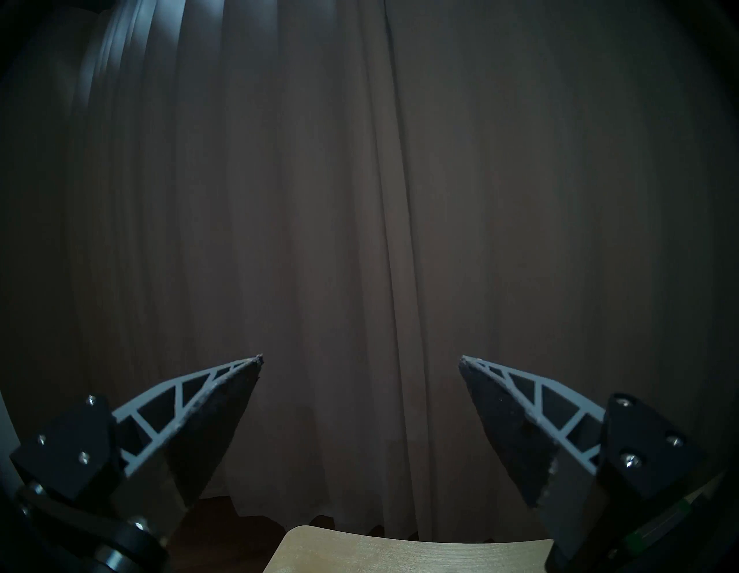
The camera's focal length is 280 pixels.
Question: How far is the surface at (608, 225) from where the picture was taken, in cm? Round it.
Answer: About 57 cm.

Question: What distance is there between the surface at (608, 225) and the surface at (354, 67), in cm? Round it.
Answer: About 75 cm.

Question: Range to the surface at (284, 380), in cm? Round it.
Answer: About 85 cm.

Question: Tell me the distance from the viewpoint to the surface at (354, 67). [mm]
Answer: About 689 mm.

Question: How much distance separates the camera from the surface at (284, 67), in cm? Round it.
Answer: About 74 cm.

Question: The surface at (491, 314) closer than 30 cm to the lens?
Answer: No.

